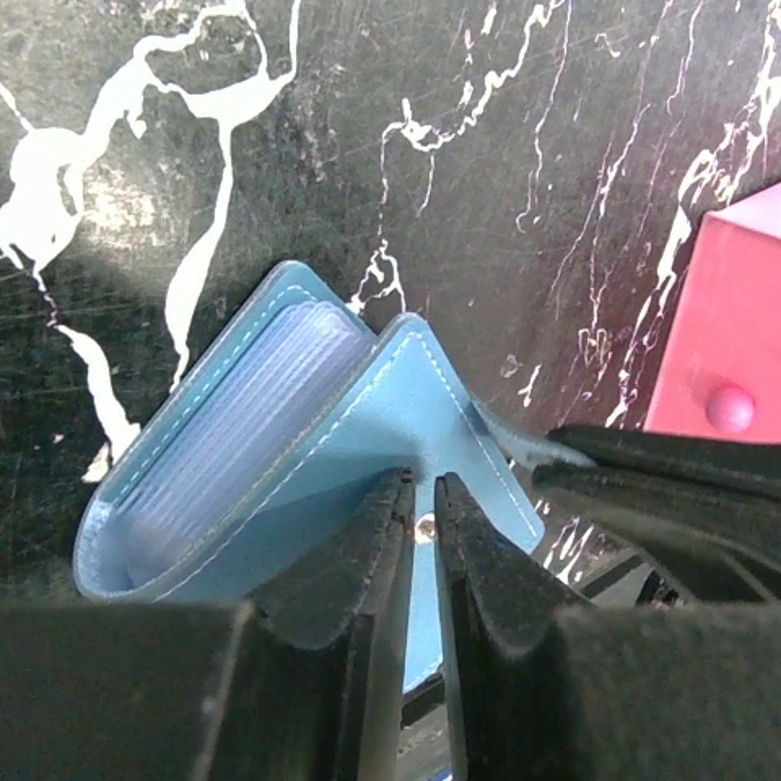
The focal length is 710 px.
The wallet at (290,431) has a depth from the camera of 12.7 centimetres.
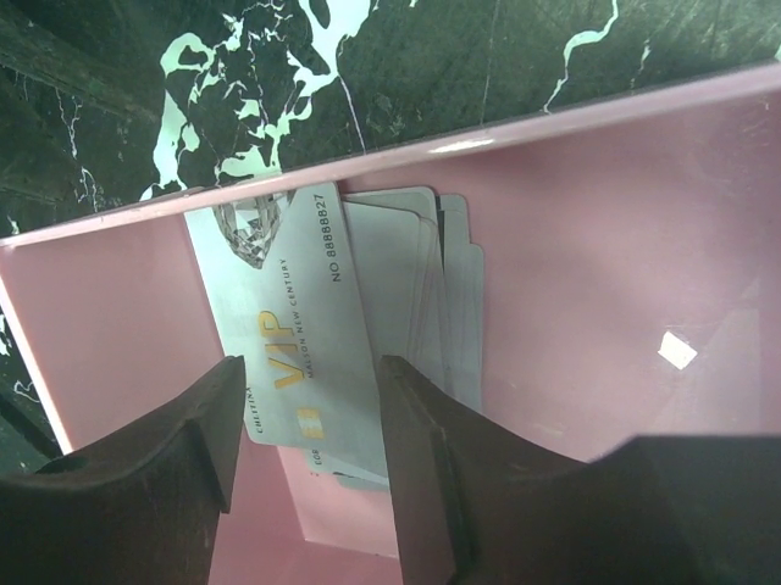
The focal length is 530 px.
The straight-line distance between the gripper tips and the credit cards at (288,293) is 3.2 centimetres.
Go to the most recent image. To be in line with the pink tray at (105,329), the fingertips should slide 5.7 centimetres left.
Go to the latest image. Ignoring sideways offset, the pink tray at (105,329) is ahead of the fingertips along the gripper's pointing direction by 1.4 centimetres.
